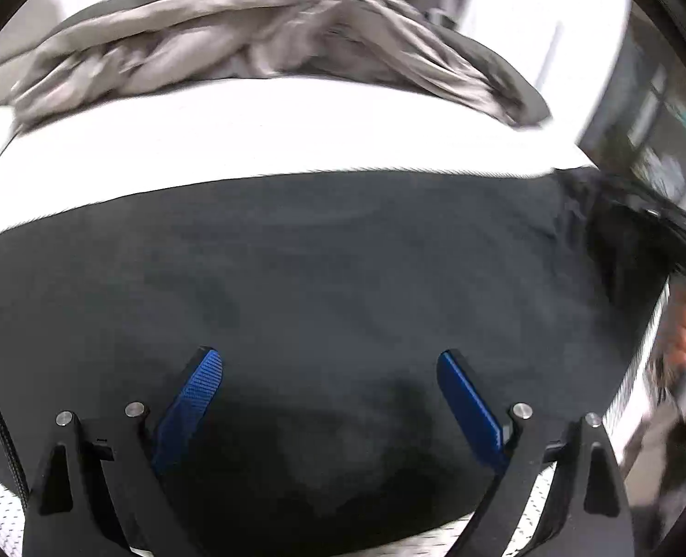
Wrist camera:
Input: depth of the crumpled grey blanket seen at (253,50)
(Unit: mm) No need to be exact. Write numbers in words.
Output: four hundred twenty-six millimetres
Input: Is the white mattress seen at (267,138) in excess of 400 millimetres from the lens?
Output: no
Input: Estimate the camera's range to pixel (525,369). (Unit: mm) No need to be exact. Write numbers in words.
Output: one hundred sixty-six millimetres
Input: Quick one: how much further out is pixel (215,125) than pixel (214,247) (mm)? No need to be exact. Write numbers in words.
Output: one hundred thirty-seven millimetres
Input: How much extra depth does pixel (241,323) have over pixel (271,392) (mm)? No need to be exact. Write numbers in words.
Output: twenty-one millimetres
